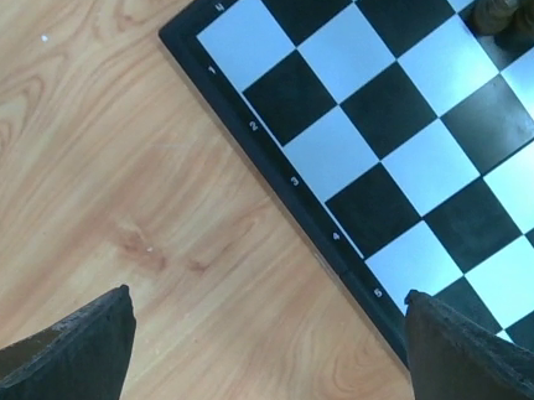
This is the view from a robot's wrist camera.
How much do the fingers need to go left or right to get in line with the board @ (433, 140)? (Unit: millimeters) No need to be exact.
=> Right: 72 millimetres
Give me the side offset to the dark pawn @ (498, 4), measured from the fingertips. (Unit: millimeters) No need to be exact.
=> Right: 89 millimetres
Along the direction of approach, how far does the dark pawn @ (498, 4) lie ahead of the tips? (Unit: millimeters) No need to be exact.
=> Approximately 122 millimetres
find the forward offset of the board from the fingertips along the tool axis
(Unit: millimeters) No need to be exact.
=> Approximately 104 millimetres
